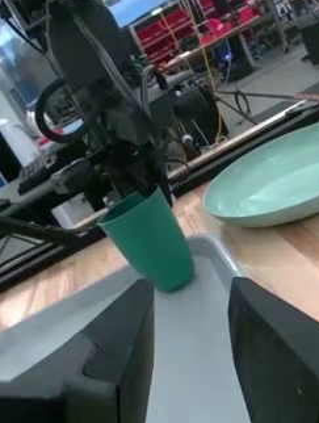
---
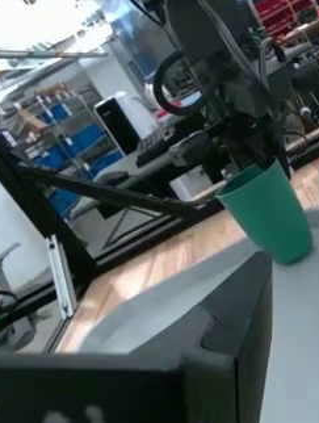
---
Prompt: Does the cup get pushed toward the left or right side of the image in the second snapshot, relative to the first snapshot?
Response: right

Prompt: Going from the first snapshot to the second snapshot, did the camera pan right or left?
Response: left

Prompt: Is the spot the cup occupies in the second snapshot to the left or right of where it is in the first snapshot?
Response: right

